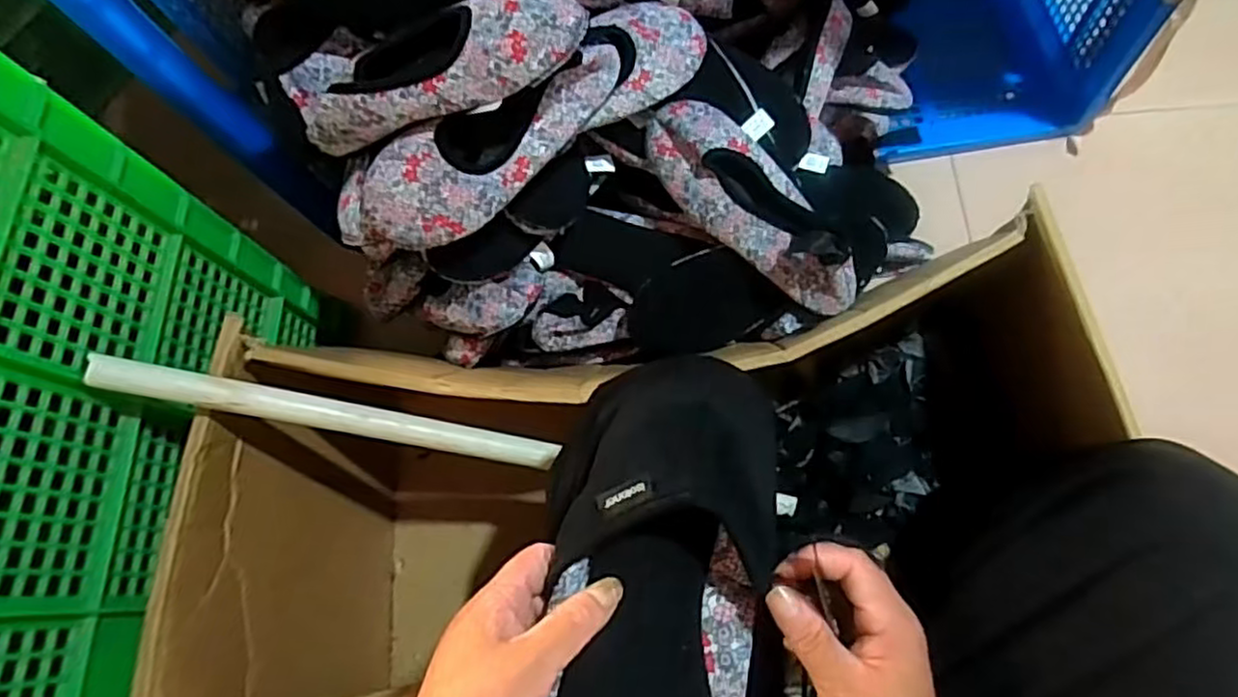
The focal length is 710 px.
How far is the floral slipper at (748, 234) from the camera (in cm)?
66.3
